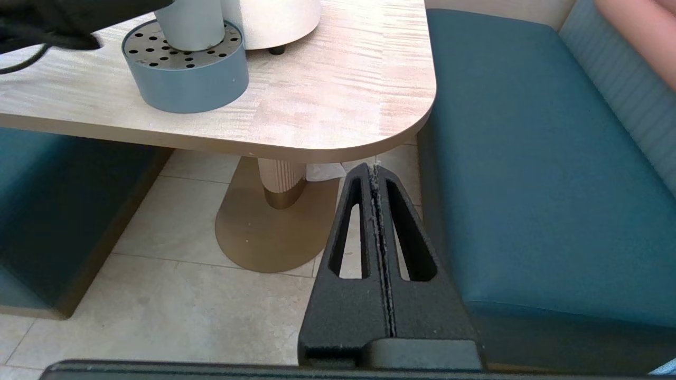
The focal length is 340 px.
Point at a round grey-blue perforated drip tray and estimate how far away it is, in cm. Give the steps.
Position in the image: (188, 81)
Endpoints: (129, 66), (246, 66)
Apparent size = 246 − 129 = 117 px
Real size ≈ 11.4 cm
Depth = focal length × real size ÷ apparent size = 340 × 11.4 ÷ 117 = 33.1 cm
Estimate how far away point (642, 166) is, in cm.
81.6
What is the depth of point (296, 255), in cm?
108.9
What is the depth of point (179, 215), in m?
1.156
